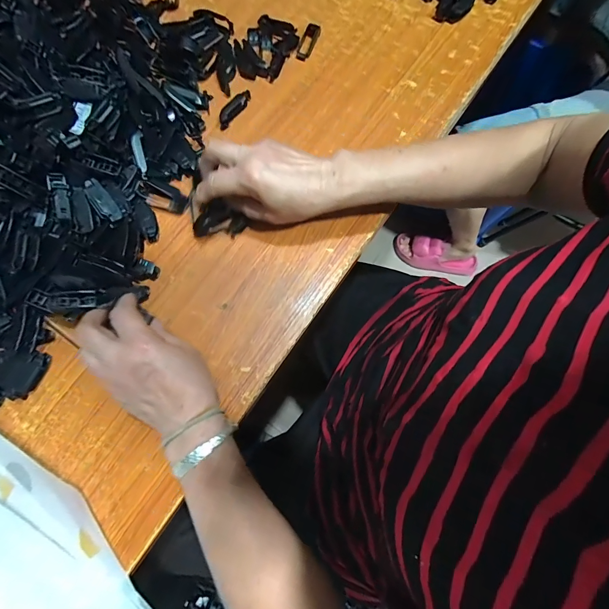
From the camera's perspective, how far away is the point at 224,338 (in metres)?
0.357

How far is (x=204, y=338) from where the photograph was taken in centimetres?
35.6

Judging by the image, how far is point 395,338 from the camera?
0.381 m

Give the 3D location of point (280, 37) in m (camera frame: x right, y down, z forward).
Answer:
(-0.032, -0.351, 0.442)

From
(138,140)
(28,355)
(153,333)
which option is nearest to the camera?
(153,333)

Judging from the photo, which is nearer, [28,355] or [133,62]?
[28,355]

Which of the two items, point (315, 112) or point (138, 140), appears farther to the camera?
point (315, 112)

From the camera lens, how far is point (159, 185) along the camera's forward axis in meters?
0.376

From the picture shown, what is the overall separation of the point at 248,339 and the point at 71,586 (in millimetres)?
255

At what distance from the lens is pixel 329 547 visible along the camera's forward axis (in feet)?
1.238

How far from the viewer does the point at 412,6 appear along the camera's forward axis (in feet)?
1.500

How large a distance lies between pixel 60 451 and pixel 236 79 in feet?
1.535

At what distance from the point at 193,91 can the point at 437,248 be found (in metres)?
0.736

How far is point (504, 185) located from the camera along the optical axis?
12.70 inches

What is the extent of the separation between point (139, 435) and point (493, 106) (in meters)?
1.011

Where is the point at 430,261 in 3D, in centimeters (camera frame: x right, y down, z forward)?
(36.0, -12.4, 96.0)

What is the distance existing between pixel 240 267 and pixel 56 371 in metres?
0.215

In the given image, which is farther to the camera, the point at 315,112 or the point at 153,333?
the point at 315,112

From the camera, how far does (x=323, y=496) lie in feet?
1.313

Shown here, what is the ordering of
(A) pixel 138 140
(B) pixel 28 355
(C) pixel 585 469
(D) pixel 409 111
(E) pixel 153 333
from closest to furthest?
(C) pixel 585 469, (E) pixel 153 333, (B) pixel 28 355, (A) pixel 138 140, (D) pixel 409 111

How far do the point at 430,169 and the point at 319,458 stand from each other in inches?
13.71

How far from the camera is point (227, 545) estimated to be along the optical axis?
0.258 metres

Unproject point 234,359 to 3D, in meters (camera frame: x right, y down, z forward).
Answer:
(-0.074, 0.057, 0.352)
